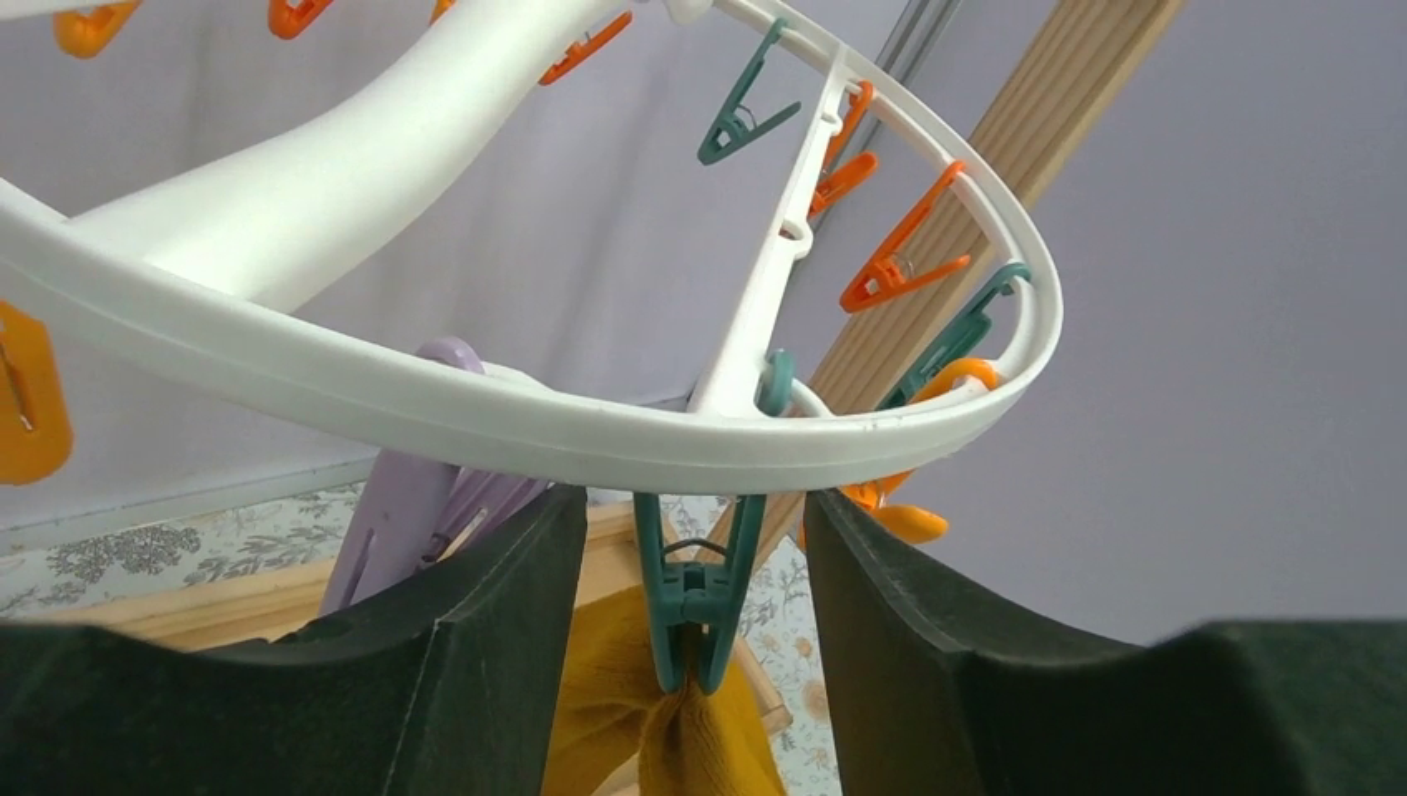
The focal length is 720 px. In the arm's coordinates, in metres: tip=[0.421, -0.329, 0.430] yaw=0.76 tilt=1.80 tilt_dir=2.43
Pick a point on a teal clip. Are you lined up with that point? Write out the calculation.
Teal clip: at (696, 592)
Spot straight below the gripper: (696, 495)
Error right in the picture ≈ 0.007 m
Error up in the picture ≈ -0.012 m
Picture right, in the arm's axes = (cos(yaw), sin(yaw)) = (cos(0.76), sin(0.76)) = (0.725, 0.689)
Picture up, in the arm's axes = (-sin(yaw), cos(yaw)) = (-0.689, 0.725)
Move = error right * picture right + error up * picture up = 0.007 * (0.725, 0.689) + (-0.012) * (-0.689, 0.725) = (0.013, -0.004) m
Target = tip + move = (0.421, -0.329) + (0.013, -0.004) = (0.434, -0.333) m
Length of the move = sqrt(0.013^2 + (-0.004)^2) = 0.014 m
Lined up (within 0.02 m)? 0.014 < 0.02, so yes
